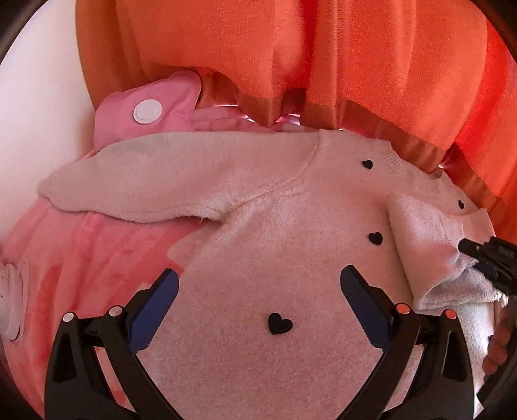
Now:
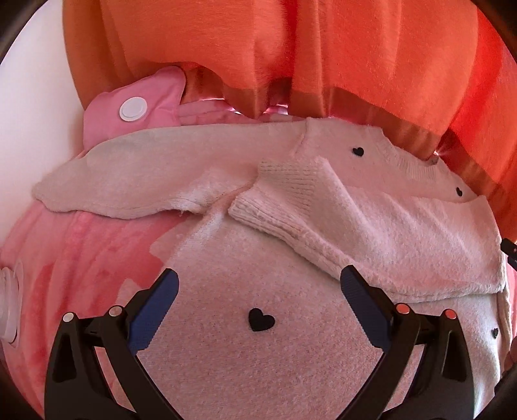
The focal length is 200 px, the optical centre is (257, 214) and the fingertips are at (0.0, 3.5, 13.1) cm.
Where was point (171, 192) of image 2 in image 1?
[188, 198]
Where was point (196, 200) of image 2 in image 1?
[216, 208]
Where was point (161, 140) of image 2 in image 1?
[174, 144]
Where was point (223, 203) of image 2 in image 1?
[242, 212]
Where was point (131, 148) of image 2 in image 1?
[144, 150]
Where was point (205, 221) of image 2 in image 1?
[224, 229]
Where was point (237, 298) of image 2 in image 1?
[257, 303]
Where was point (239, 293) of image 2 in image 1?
[259, 299]
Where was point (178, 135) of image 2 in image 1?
[192, 140]
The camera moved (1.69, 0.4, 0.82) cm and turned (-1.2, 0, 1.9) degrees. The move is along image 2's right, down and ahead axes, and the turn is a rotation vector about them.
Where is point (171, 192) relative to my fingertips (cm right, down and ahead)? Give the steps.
Match in image 1: (188, 198)
Lens distortion: too large to triangulate
Estimated depth ≈ 19.7 cm
Right of the camera ≈ -9.1 cm
Down from the camera ≈ -2.3 cm
From the fingertips = (right, down, depth) − fingertips = (-9.1, -2.3, 19.7) − (0.0, 3.5, 13.1) = (-9.1, -5.8, 6.6) cm
Between the fingers? no
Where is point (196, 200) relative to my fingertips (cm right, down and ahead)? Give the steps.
Match in image 1: (216, 208)
Lens distortion: small
With the camera's turn undone = (216, 208) rotated by (1.2, 0, -1.9) degrees = (216, 205)
Shift in x = 216 − 196 = 20 px
Pixels from centre = 216 − 257 = -41 px
Depth = (focal length × move right − pixels from centre × move ahead) / shift = (200 × 1.69 − (-41) × 0.82) / 20 = (338 − (-33.62)) / 20 = 371.62 / 20 = 18.6 cm
Right of the camera ≈ -5.9 cm
Down from the camera ≈ -1.3 cm
From the fingertips = (right, down, depth) − fingertips = (-5.9, -1.3, 18.6) − (0.0, 3.5, 13.1) = (-5.9, -4.8, 5.5) cm
Between the fingers? no
